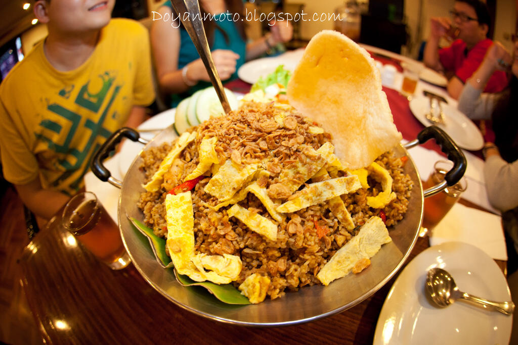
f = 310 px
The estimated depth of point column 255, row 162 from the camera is 0.442 m.
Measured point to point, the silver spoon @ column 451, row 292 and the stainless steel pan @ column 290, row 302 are 0.254 m apart.
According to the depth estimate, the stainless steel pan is 0.410 m from the camera.
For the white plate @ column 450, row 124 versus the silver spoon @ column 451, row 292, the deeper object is the white plate.
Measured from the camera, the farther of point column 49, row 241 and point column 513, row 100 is point column 513, row 100.
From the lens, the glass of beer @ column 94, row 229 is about 0.519 m away.
